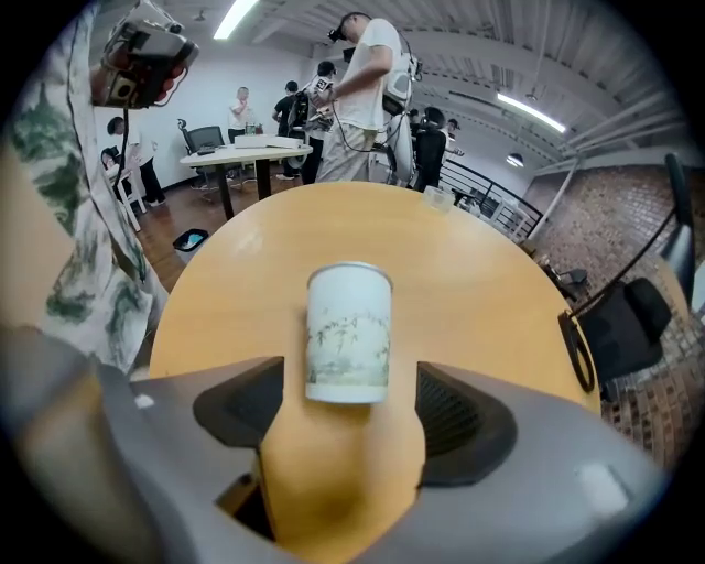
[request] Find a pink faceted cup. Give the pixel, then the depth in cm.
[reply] I don't see any pink faceted cup in this image.
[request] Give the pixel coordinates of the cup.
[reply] column 347, row 332
